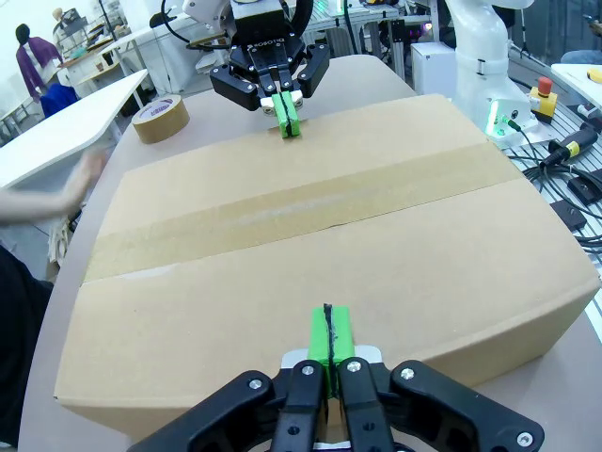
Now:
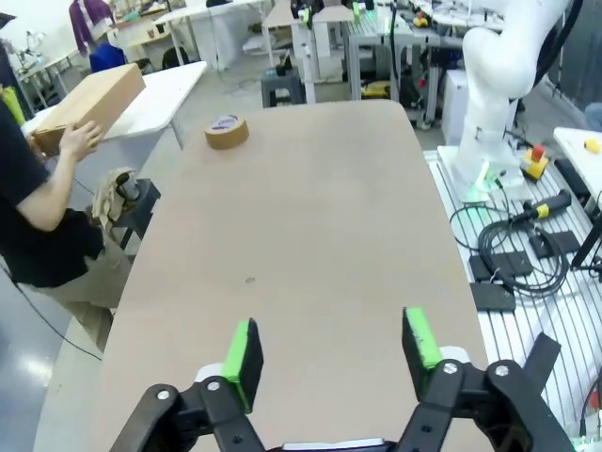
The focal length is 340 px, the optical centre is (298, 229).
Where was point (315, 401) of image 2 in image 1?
out of view
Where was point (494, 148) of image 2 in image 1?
[500, 82]
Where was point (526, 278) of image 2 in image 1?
[581, 231]
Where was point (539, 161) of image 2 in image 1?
[548, 97]
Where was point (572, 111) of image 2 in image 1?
[545, 69]
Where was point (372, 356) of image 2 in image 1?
hidden
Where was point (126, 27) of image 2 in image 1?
[75, 65]
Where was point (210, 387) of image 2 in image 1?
on the gripper
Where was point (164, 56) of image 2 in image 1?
hidden
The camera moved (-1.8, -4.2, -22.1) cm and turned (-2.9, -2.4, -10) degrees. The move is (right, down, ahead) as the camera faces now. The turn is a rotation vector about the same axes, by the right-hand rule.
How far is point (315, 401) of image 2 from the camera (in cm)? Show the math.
Same point in image 1: out of view, so can't triangulate
Estimated depth ≈ 41.0 cm
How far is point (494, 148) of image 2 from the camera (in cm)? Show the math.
Same point in image 1: (500, 82)
Lens distortion: too large to triangulate
Estimated depth ≈ 74.3 cm
